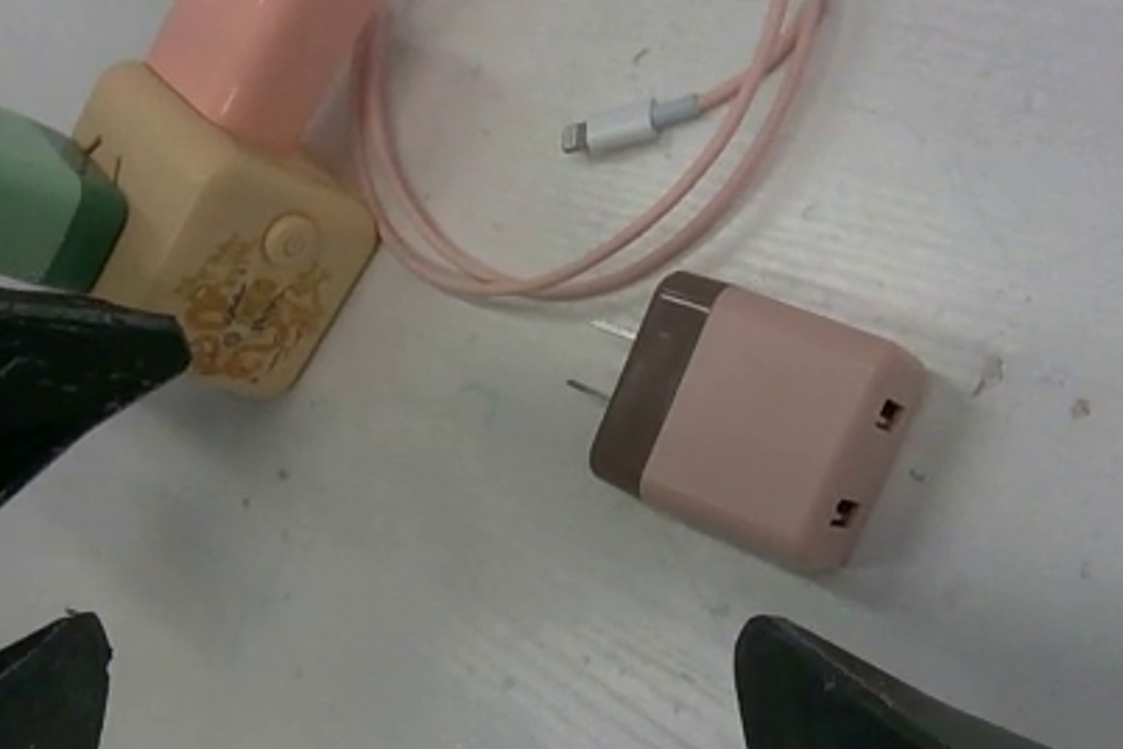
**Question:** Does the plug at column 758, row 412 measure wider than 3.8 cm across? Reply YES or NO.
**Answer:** YES

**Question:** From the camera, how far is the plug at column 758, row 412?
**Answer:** 183 mm

